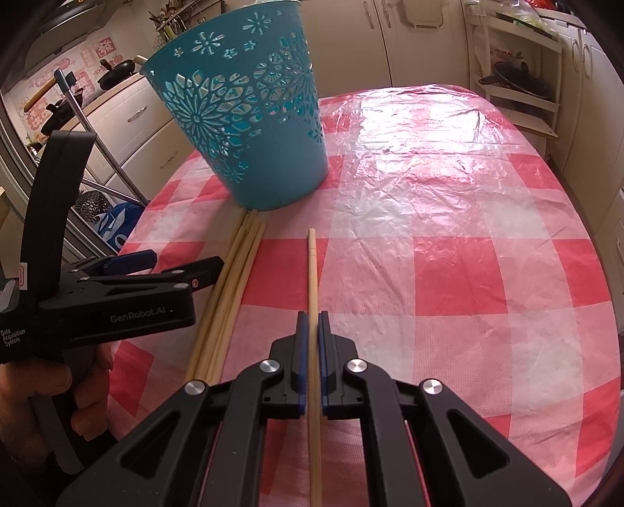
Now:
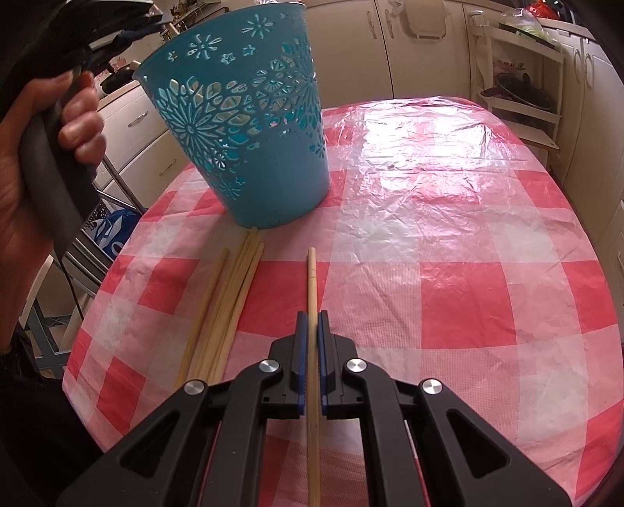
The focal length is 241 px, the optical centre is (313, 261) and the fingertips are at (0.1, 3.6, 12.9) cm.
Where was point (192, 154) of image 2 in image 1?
[197, 142]
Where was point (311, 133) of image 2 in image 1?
[308, 120]
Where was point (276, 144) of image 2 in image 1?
[276, 130]
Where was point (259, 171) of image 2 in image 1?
[261, 155]
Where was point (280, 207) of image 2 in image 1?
[281, 189]
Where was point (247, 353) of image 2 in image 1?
[251, 324]
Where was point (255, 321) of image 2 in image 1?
[258, 294]
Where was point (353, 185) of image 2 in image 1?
[350, 169]
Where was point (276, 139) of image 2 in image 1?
[277, 126]
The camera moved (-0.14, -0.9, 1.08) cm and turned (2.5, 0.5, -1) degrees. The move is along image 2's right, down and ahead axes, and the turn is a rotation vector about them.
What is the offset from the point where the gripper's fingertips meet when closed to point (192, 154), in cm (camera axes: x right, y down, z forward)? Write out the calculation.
Match in image 1: (197, 142)
Lens distortion: too large to triangulate
Depth ≈ 14.2 cm
Right of the camera ≈ -8.5 cm
Down from the camera ≈ -7.5 cm
Offset = (right, down, depth) − fingertips = (-8.5, -7.5, 14.2) − (0.1, 3.6, 12.9) = (-8.6, -11.1, 1.3) cm
Between the fingers? no
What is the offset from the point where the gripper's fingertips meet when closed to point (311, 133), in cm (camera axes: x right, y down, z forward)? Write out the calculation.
Match in image 1: (308, 120)
Lens distortion: too large to triangulate
Depth ≈ 15.3 cm
Right of the camera ≈ -0.2 cm
Down from the camera ≈ -9.0 cm
Offset = (right, down, depth) − fingertips = (-0.2, -9.0, 15.3) − (0.1, 3.6, 12.9) = (-0.3, -12.6, 2.4) cm
Between the fingers? no
